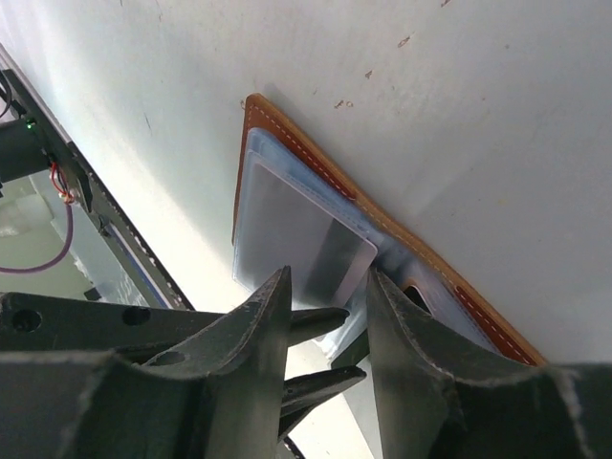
Query: What's the depth to point (457, 84)? Report lengths in mm. No need to be exact. Answer in JSON.
Result: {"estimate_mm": 97}
Query: i need the depth for point (569, 36)
Report lengths in mm. No need to be exact. Answer in JSON.
Result: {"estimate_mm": 75}
Query: Guess how far point (377, 179) is from the lens. Report lengths in mm. No need to be exact. Answer in JSON.
Result: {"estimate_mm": 131}
Query: Say whether point (404, 358) is located less than 200 mm from the camera that shot this. Answer in JSON.
Result: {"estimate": true}
Query: Find the distance between point (537, 128) and the camera. Report lengths in mm. No need to be exact. Answer in JSON.
Result: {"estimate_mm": 87}
Query: Based on this photo, what's the distance between point (457, 84) and point (404, 358)? Report lengths in mm. No need to be exact. Answer in JSON.
Result: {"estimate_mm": 65}
